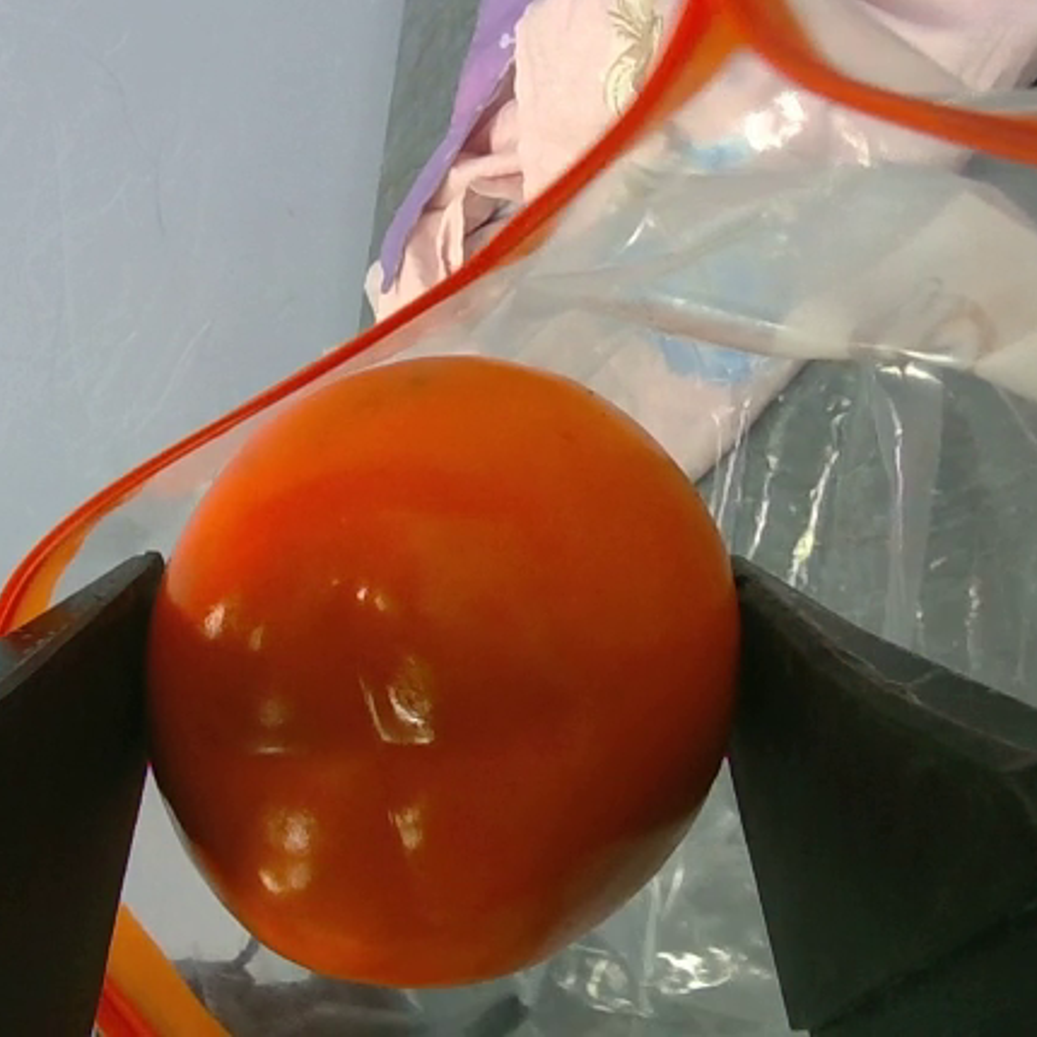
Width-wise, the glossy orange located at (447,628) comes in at 7.1 centimetres.
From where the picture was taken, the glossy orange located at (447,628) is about 10.1 centimetres away.
